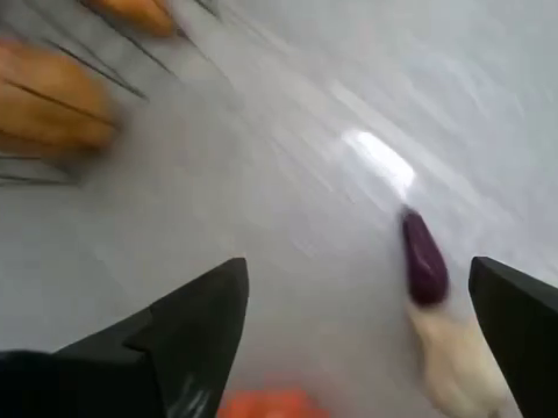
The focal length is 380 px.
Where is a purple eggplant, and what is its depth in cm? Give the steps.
Location: (427, 272)
Opposite edges: (422, 218), (430, 306)
Size in the image = √((430 - 422)² + (306 - 218)²) = 88 px
Real size ≈ 5.3 cm
Depth = focal length × real size / size in the image = 380 × 5.3 / 88 = 22.9 cm
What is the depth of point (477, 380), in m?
0.183
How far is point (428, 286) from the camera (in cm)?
21.9
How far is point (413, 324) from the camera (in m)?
0.231
